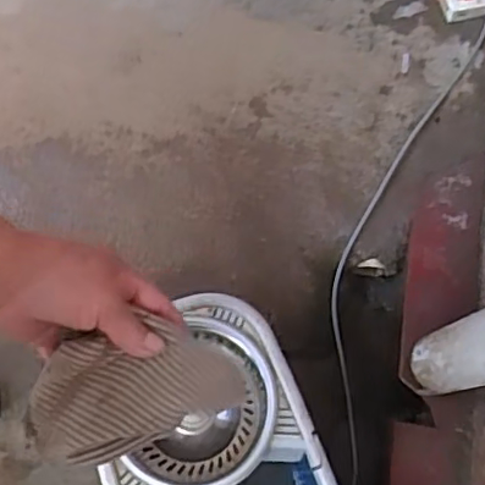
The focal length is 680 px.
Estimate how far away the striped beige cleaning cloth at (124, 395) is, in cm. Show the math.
Edges: (32, 432), (230, 354)
Actual span ≈ 13.1 cm
Apparent span = √((230 − 32)² + (432 − 354)²) = 213 px
Distance from the camera = focal length × actual span / apparent span = 680 × 13.1 / 213 = 41.8 cm
